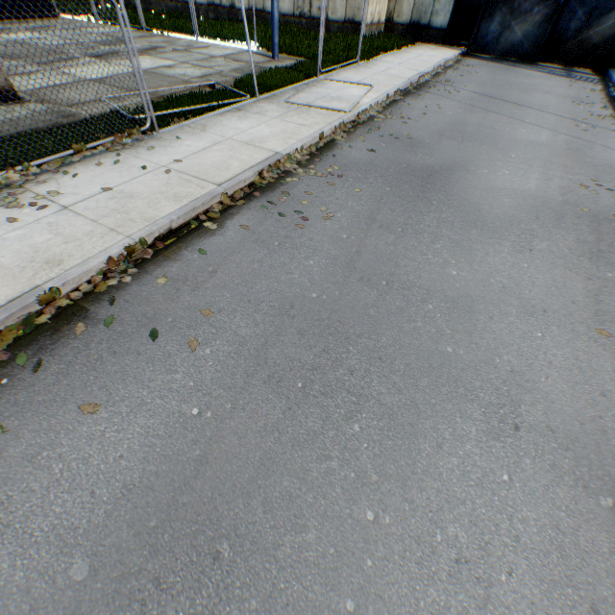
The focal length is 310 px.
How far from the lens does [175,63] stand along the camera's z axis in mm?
11922

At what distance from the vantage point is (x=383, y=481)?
252 cm

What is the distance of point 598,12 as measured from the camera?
1616 cm

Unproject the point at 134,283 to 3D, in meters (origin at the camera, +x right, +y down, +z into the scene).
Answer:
(-2.21, -0.30, 3.91)

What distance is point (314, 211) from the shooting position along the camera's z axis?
5.35m

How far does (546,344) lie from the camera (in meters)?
3.60

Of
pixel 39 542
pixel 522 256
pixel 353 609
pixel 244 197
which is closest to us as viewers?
pixel 353 609

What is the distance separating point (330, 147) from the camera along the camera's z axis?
292 inches

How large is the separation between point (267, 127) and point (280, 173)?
2.15m

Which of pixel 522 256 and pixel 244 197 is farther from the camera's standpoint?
pixel 244 197

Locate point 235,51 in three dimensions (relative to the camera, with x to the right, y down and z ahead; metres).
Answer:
(-3.37, -12.05, 14.47)

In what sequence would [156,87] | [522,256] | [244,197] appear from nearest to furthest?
[522,256]
[244,197]
[156,87]

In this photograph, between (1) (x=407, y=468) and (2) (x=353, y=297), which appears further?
(2) (x=353, y=297)

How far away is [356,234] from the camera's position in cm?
493

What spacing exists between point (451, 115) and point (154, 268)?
408 inches

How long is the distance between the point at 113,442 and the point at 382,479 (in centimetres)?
228

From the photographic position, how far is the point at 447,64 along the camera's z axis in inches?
632

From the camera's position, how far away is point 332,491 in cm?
245

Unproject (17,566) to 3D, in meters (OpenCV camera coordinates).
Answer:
(-1.93, 1.73, 2.05)

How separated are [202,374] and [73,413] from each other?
113cm

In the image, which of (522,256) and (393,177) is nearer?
(522,256)

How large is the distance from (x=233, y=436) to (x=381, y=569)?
1468 mm

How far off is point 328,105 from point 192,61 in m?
7.21
